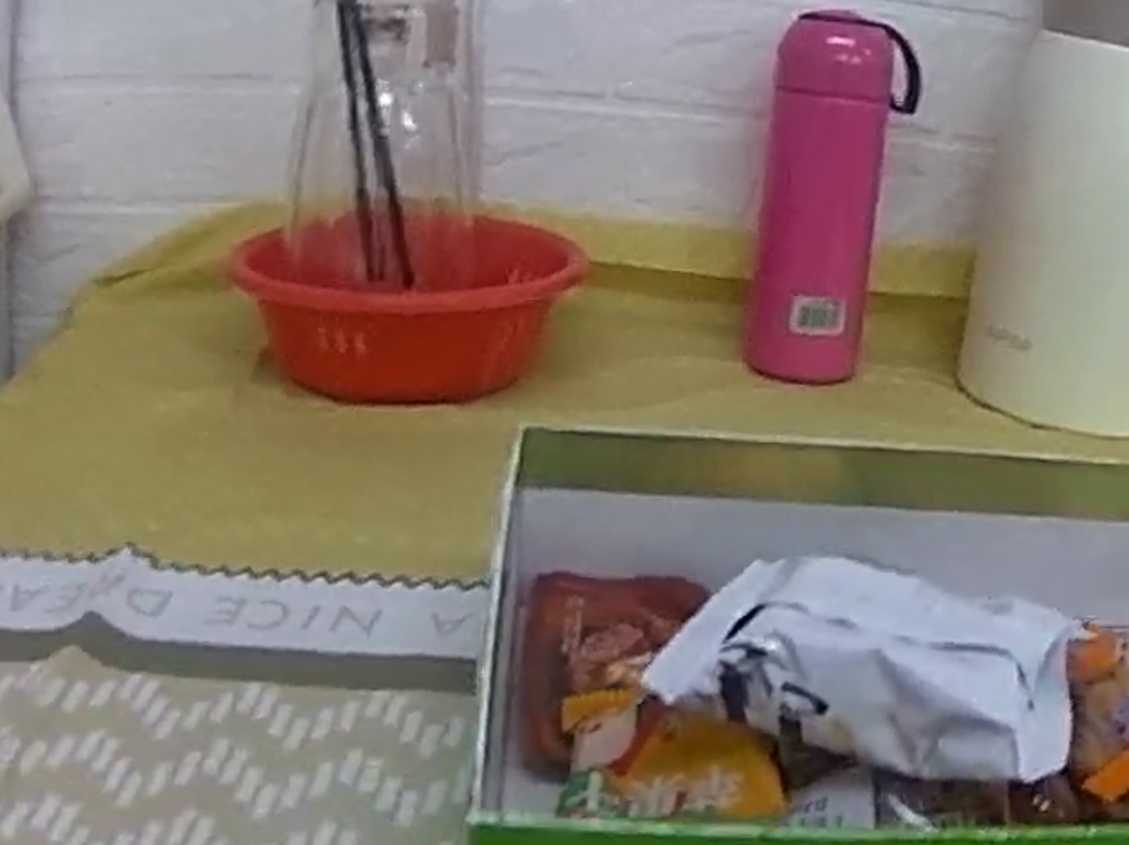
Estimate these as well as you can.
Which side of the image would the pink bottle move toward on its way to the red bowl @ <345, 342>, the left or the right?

left

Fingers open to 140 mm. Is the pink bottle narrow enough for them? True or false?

true

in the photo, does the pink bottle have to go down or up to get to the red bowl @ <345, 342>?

down

